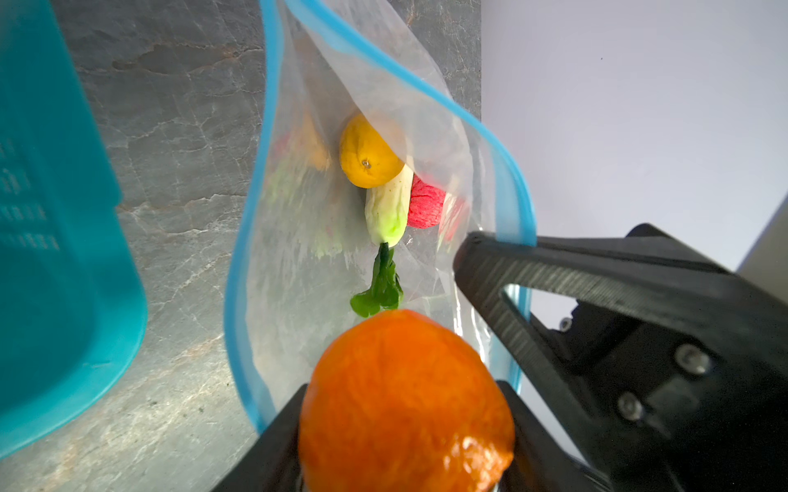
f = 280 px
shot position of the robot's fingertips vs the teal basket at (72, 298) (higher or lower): lower
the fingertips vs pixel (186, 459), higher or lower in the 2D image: higher
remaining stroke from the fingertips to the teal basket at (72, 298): 1.4 centimetres
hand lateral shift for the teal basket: left by 10.7 centimetres
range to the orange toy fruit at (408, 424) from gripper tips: 3.7 centimetres
